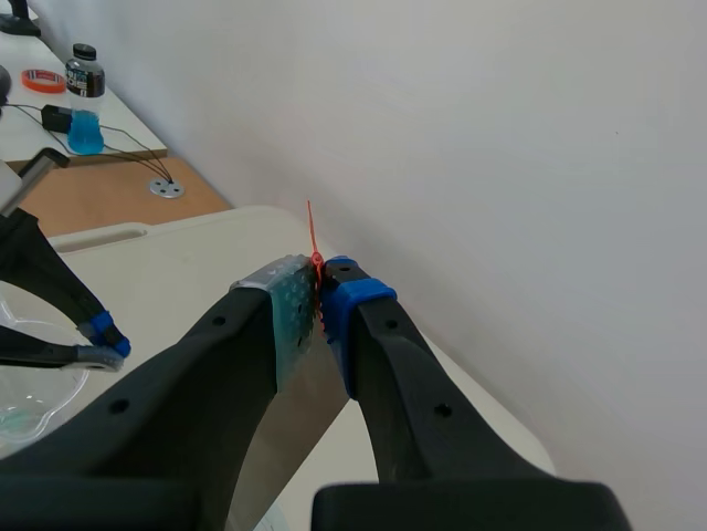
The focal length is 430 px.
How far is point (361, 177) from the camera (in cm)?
74.6
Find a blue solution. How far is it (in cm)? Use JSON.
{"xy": [84, 132], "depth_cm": 92.7}
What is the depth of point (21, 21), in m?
1.256
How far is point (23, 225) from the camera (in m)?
0.205
